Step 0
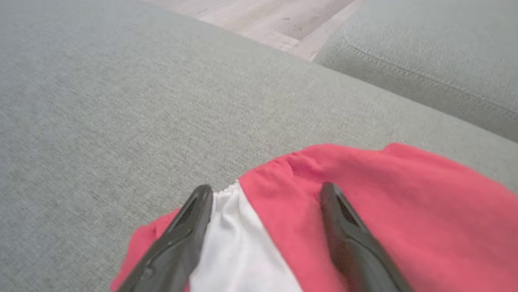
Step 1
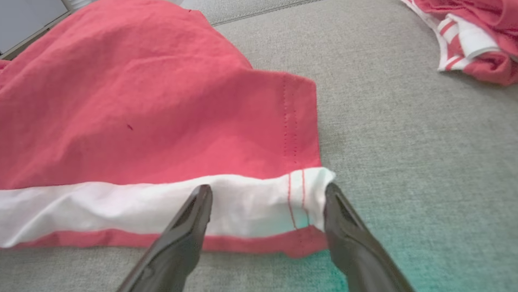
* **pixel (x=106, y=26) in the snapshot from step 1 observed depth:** 15.1 centimetres
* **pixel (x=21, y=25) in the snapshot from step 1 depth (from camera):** 203.5 centimetres
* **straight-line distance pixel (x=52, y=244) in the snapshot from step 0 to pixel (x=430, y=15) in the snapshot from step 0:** 52.7 centimetres
